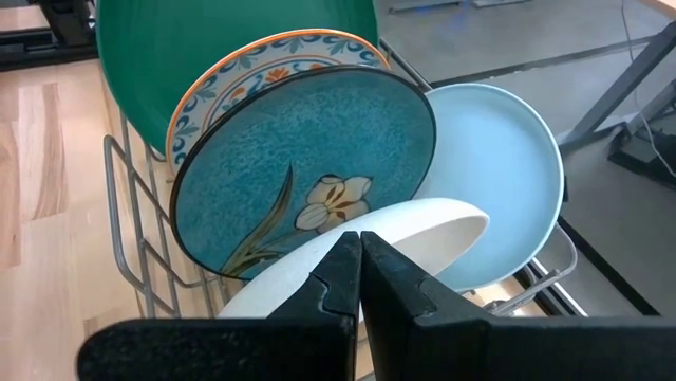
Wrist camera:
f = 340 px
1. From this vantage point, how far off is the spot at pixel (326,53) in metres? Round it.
0.2 m.
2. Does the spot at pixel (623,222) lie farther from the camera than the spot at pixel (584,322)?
Yes.
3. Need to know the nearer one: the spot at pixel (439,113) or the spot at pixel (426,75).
The spot at pixel (439,113).
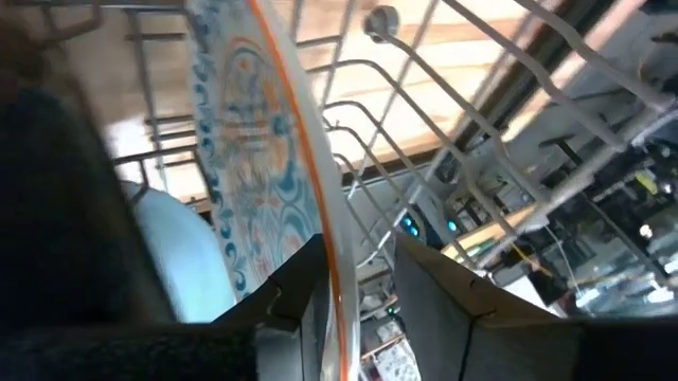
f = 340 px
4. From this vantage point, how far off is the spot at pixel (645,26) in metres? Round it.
2.5 m.
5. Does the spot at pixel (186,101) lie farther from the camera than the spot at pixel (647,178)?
No.
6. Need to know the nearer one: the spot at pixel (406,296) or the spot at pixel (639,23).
The spot at pixel (406,296).
